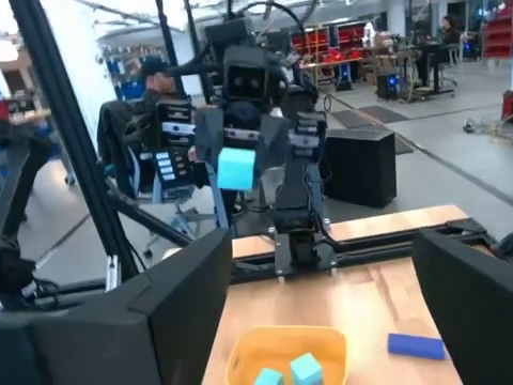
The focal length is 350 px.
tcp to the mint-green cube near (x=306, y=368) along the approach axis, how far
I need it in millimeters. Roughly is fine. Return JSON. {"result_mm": 219}
